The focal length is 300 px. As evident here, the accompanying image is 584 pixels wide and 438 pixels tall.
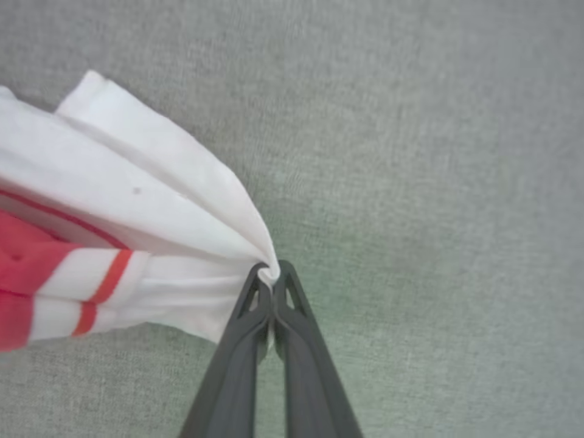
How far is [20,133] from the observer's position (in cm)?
8.8

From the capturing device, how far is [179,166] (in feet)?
0.347

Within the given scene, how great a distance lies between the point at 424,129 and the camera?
0.146 metres

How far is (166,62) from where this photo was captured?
4.51 inches

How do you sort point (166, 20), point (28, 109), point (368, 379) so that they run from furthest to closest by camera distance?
1. point (368, 379)
2. point (166, 20)
3. point (28, 109)

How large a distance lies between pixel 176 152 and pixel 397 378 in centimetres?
13.8

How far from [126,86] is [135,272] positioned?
71mm

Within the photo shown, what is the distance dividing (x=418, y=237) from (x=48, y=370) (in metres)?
0.165

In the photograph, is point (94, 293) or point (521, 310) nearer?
point (94, 293)

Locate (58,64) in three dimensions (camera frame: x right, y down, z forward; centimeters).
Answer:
(-8.8, -5.9, 10.4)

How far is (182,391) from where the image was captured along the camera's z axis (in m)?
0.121

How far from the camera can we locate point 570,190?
172 mm

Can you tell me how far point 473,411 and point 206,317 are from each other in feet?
0.466

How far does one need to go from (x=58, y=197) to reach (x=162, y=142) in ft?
0.127

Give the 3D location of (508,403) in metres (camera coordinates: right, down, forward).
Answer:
(0.111, 0.095, 0.160)

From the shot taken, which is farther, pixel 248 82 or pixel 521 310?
pixel 521 310

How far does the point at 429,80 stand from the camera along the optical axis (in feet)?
0.487

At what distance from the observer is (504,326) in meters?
0.157

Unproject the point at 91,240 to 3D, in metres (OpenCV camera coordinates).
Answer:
(-0.072, 0.008, 0.102)

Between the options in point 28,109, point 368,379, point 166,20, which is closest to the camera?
point 28,109

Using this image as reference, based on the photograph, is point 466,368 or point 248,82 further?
point 466,368

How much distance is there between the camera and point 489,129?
157mm

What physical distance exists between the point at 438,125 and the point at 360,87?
0.043 meters
